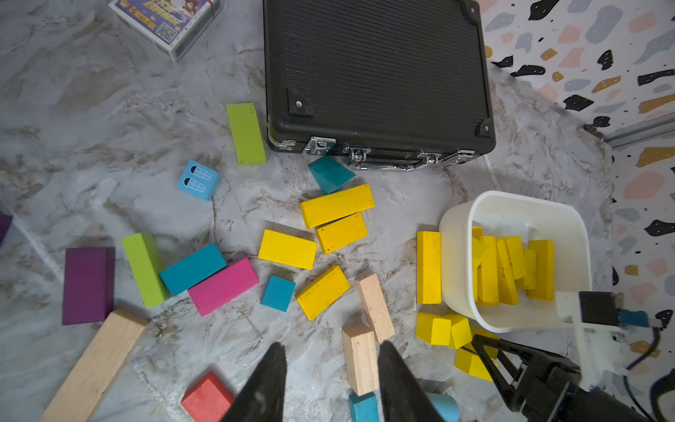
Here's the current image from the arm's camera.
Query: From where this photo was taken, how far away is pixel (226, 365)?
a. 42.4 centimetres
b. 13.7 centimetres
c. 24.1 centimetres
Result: c
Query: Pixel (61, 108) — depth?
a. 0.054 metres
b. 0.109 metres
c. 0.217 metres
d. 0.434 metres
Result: c
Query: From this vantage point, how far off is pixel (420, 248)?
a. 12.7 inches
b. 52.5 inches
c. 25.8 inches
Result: a
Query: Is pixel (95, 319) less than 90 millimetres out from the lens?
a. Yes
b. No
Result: b
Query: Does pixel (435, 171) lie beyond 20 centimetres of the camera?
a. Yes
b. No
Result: a
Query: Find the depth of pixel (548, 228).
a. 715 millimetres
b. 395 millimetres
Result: b
